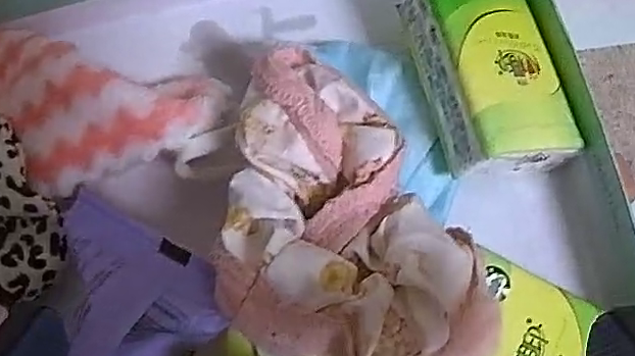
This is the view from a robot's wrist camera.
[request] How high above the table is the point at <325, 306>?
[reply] approx. 5 cm
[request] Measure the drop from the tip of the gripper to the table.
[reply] approx. 7 cm
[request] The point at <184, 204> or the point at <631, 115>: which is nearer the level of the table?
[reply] the point at <631, 115>
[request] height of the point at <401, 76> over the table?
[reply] approx. 2 cm
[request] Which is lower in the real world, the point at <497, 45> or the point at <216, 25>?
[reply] the point at <216, 25>
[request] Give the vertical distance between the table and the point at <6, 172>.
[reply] approx. 4 cm
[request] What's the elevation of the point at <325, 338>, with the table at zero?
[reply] approx. 5 cm
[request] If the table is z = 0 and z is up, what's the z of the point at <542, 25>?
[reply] approx. 2 cm
